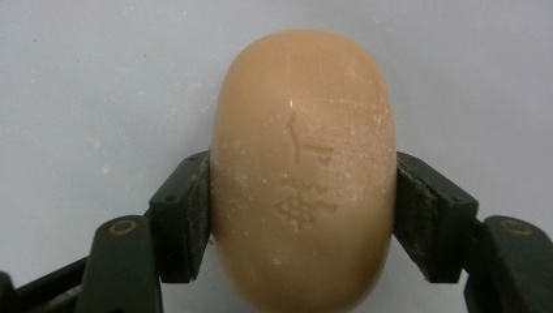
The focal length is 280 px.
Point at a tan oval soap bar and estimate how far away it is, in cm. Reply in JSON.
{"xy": [304, 145], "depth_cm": 7.2}
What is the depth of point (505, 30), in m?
0.12
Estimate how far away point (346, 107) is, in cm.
7.5
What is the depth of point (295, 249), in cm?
7.4
